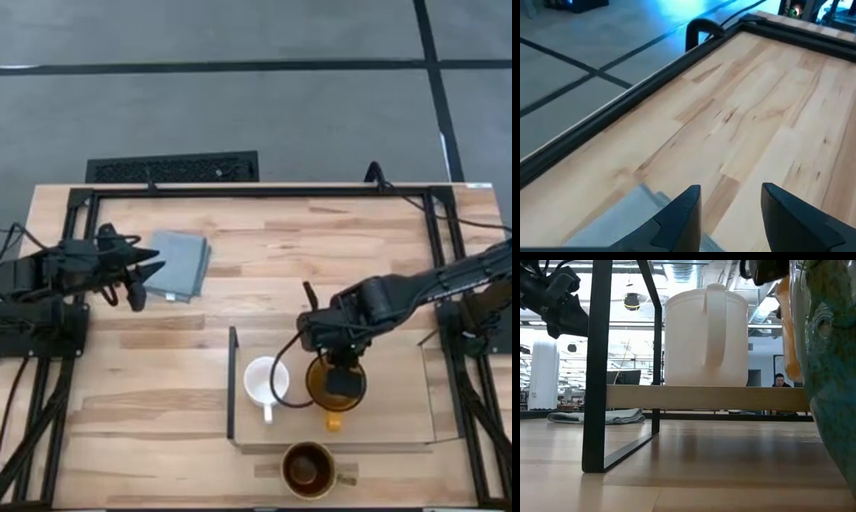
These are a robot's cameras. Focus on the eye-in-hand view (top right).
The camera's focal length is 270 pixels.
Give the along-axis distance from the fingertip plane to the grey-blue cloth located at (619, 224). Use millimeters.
That'd be 132 millimeters.
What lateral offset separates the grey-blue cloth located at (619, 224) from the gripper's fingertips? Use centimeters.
Roughly 10.0 centimeters to the left.
